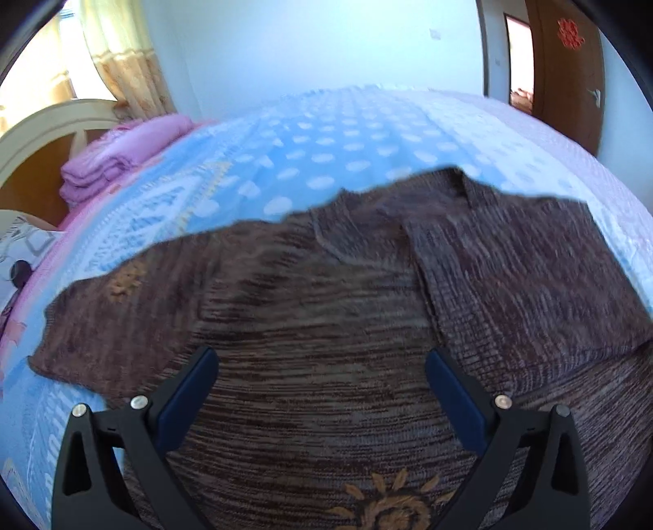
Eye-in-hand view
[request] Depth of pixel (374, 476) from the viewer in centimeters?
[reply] 8 cm
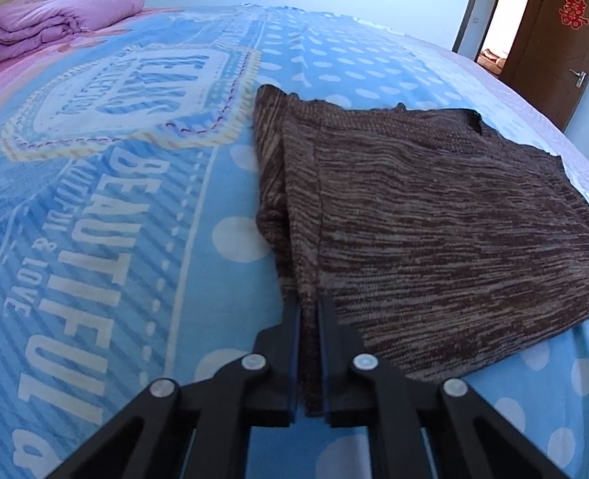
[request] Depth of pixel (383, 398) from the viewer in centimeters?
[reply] 6 cm
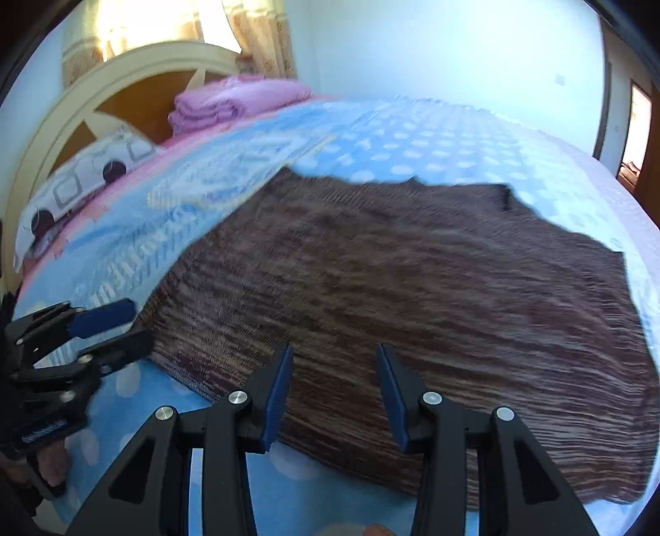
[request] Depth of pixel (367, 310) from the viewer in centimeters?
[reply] 15 cm
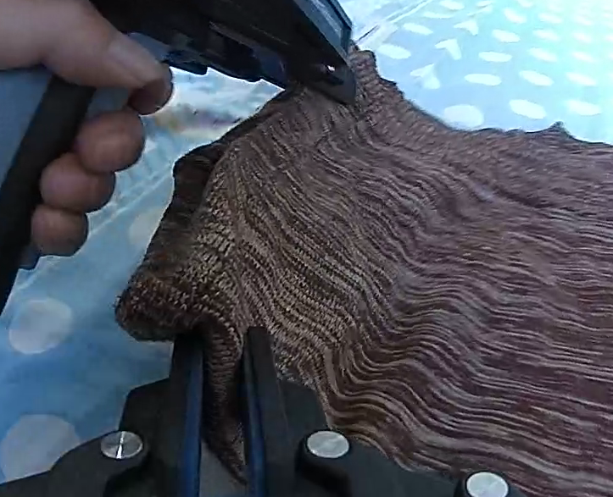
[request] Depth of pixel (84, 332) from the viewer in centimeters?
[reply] 17 cm
